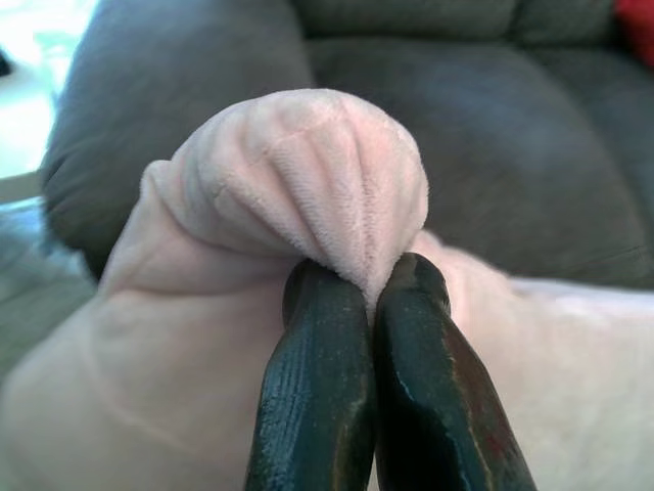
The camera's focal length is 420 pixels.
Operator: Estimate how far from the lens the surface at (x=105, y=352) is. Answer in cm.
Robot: 12 cm
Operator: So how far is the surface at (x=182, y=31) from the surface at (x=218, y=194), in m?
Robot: 0.42 m
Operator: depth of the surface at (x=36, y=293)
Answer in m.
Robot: 0.86 m
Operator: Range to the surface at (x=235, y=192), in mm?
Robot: 85 mm
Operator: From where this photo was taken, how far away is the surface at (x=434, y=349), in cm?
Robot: 6 cm
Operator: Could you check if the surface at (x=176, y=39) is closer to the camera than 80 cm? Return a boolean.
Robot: true
